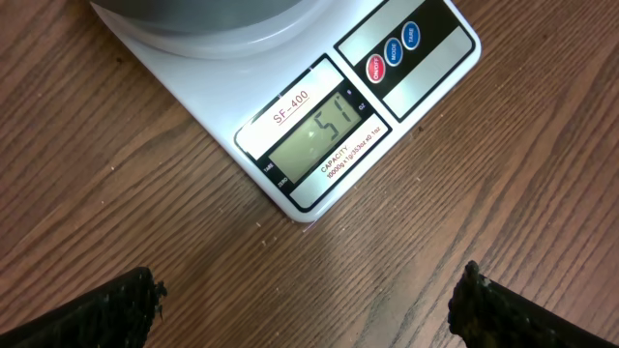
So how long's the display at pixel (330, 124)?
a) 5.0 cm b) 11.7 cm c) 7.7 cm
a)
What gripper opening do I need for the display at pixel (330, 124)?
2.0 cm.
What's the distance to the scale at pixel (308, 96) from the camera position?
a) 34.3 cm b) 16.6 cm c) 8.0 cm
b)
Estimate the camera's range to the display at pixel (330, 124).
a) 16.8 cm b) 9.5 cm
a)
